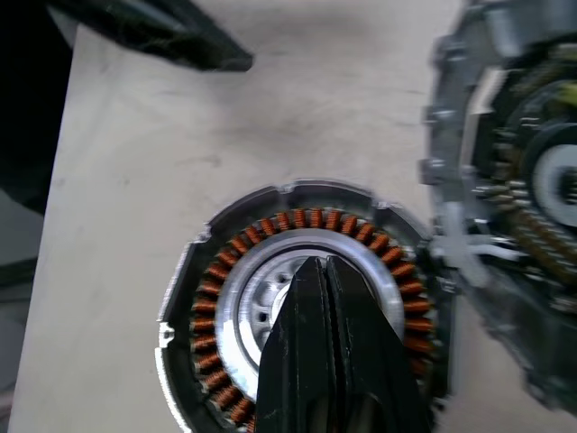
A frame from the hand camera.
[INFO] closest to lens, the point at (505, 181) or the point at (226, 45): point at (505, 181)
[INFO] depth reading for the point at (59, 153) (centimeters): 18.2
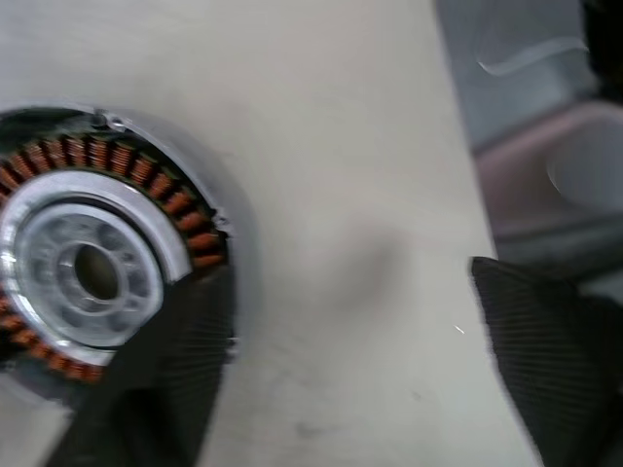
[INFO] depth reading for the point at (97, 183) (centimeters): 11.4
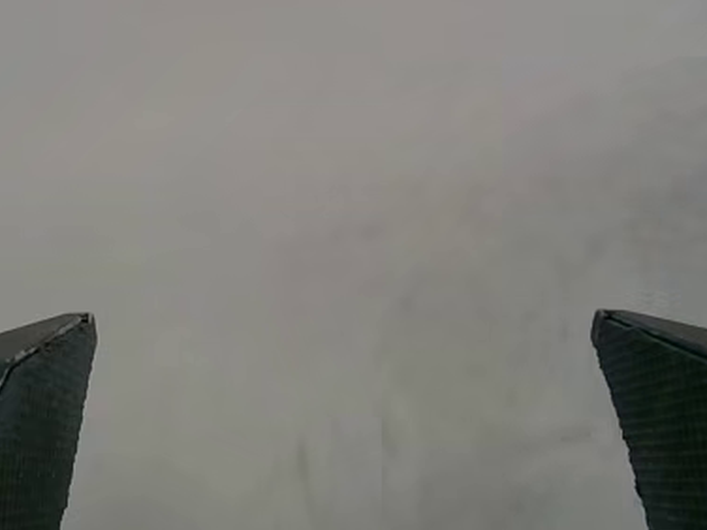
[INFO] depth reading for the point at (636, 365) (centimeters): 9.8
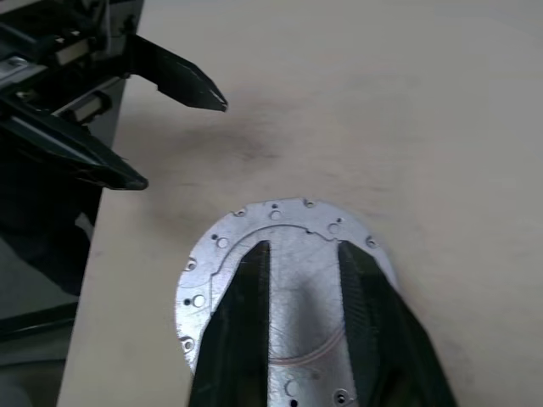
[INFO] depth reading for the point at (249, 375) (centimeters): 6.0
